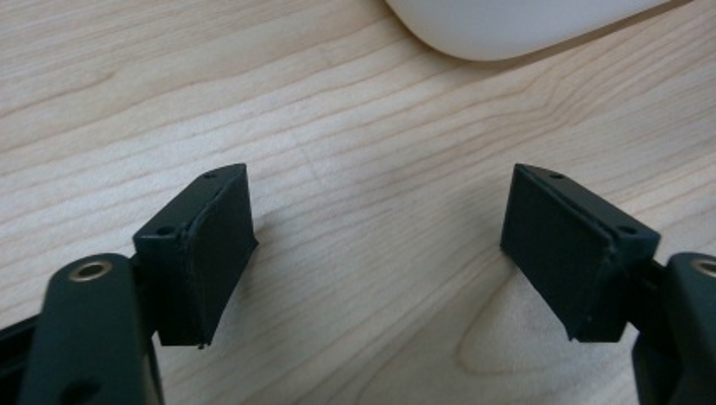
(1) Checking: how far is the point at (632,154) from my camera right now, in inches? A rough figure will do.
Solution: I'd estimate 5 in.
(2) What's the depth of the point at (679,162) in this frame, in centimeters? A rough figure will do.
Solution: Looks like 12 cm.
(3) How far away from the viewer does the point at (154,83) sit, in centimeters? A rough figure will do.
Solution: Close to 13 cm.
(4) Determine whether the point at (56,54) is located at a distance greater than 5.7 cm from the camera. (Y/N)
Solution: Y
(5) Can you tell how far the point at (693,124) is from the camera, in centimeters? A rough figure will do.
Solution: Roughly 13 cm from the viewpoint.
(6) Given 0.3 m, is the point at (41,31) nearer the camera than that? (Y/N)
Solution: Y
